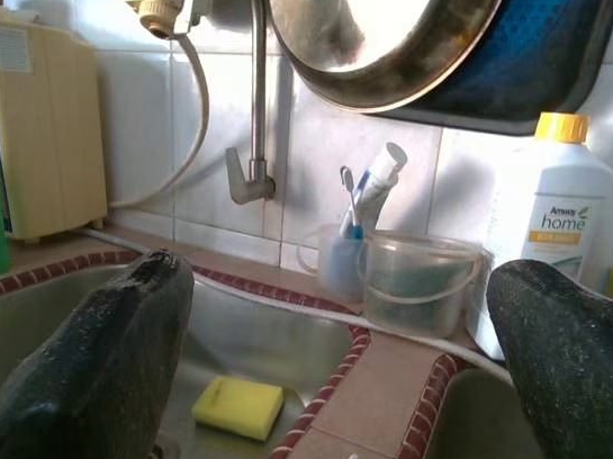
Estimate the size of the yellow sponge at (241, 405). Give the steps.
True size ≈ 9.5 cm
Edges: (202, 394), (276, 415)
Size in pixels = √((276 - 202)² + (415 - 394)²) = 77 px
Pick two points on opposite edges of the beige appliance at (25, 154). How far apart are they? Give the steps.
True size ≈ 26.3 cm
Edges: (15, 23), (33, 239)
Size in pixels = √((33 - 15)² + (239 - 23)²) = 217 px
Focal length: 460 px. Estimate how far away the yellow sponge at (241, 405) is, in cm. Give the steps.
Distance = focal length × true size / size in pixels = 460 × 9.5 / 77 = 56.8 cm
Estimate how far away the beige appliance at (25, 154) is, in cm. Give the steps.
Distance = focal length × true size / size in pixels = 460 × 26.3 / 217 = 55.8 cm
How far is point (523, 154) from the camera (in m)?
0.40
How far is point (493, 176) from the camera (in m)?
0.48
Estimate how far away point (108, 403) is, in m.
0.06
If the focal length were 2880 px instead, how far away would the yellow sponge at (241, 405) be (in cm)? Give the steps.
Distance = focal length × true size / size in pixels = 2880 × 9.5 / 77 = 355.3 cm
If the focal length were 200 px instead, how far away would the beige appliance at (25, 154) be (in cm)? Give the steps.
Distance = focal length × true size / size in pixels = 200 × 26.3 / 217 = 24.2 cm
